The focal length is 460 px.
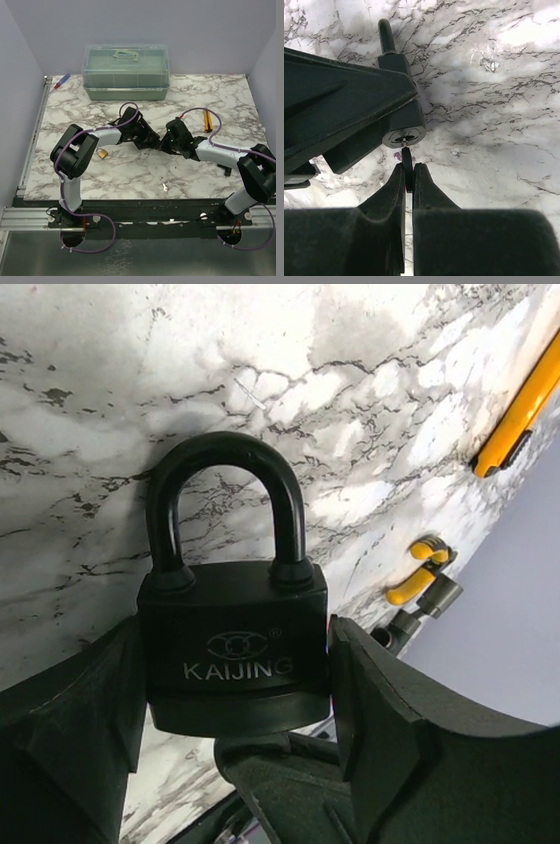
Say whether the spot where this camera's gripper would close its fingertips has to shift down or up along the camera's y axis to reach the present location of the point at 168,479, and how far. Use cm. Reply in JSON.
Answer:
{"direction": "up", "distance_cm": 4.1}

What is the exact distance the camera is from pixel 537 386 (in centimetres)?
31.4

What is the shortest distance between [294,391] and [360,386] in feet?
0.122

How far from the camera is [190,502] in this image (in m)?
0.134

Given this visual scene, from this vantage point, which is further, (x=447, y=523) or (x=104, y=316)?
(x=447, y=523)

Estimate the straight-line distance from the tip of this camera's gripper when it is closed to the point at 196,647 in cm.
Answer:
2.7

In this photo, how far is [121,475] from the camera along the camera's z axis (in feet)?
0.360

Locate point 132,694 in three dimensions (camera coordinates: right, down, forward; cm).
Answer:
(-3.7, 3.3, 11.3)

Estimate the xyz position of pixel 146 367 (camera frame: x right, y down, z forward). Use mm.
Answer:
(-29, -42, 98)

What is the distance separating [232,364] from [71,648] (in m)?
0.092

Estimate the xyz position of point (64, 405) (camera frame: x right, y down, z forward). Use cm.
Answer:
(-4.3, -3.1, 8.9)

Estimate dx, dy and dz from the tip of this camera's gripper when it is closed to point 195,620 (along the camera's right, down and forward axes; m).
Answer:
(-0.010, -0.006, -0.028)

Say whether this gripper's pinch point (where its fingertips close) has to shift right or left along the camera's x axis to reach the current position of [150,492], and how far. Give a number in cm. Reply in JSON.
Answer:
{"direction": "left", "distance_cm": 2.0}

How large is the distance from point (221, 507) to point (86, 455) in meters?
0.054

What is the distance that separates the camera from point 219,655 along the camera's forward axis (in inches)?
4.91

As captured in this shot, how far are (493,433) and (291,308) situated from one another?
0.267 meters

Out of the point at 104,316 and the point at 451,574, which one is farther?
the point at 451,574

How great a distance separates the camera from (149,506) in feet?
0.377

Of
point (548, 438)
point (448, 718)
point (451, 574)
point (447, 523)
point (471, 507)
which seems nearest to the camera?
point (448, 718)

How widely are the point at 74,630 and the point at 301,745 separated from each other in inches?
3.48

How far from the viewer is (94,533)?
0.373 feet

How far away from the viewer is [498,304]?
8.44 inches

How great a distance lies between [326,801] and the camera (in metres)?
0.157

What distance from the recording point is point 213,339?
10.7cm

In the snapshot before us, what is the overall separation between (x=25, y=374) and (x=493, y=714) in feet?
0.322

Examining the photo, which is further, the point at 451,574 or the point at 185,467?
the point at 451,574

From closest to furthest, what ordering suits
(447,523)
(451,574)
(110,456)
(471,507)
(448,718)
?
(448,718) < (110,456) < (447,523) < (471,507) < (451,574)
